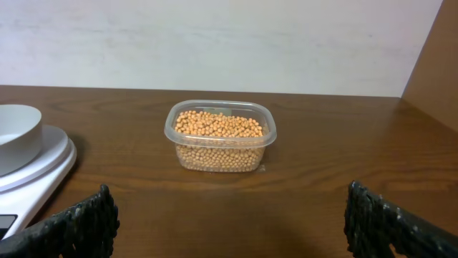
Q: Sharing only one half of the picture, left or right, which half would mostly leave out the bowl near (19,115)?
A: right
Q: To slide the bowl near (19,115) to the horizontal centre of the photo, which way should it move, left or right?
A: right
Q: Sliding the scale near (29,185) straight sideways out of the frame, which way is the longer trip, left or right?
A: right
